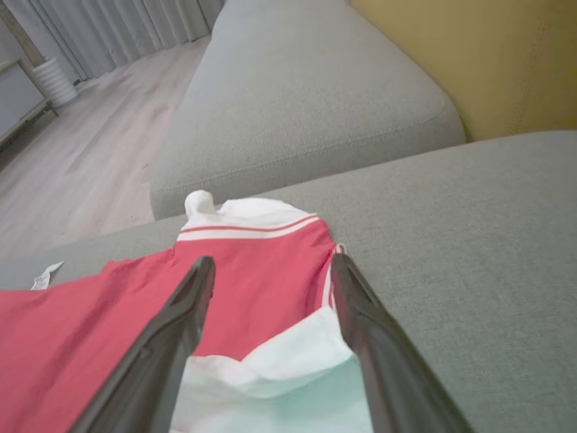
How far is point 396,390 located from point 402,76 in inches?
22.99

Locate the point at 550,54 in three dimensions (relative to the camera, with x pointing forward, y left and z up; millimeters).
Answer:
(369, -309, 191)

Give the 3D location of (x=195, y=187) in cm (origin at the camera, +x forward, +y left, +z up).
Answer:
(49.8, 15.8, 4.8)

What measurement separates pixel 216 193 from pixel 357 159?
0.769ft

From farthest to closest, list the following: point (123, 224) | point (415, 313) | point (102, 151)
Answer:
point (102, 151) → point (123, 224) → point (415, 313)

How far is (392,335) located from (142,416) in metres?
0.059

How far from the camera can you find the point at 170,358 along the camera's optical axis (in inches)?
2.58

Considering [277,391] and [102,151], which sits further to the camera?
[102,151]

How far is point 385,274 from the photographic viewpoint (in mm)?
235

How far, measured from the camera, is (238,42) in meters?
0.951

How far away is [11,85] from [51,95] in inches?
19.83

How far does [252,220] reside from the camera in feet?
0.997

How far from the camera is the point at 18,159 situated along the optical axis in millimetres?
1969

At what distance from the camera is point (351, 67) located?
595 millimetres

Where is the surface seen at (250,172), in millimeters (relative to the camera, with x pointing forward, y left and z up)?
(488, 62, 72)

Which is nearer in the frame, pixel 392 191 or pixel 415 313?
pixel 415 313

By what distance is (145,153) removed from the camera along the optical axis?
4.768 feet

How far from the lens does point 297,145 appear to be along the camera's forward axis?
18.96 inches

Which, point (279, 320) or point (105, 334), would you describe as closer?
point (279, 320)

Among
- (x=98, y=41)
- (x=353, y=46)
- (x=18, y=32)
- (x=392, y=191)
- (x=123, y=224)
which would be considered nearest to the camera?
(x=392, y=191)

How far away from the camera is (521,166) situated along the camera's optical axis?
0.303 metres

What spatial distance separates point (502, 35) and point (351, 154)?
23.4 centimetres

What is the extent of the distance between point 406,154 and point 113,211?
1.105 metres
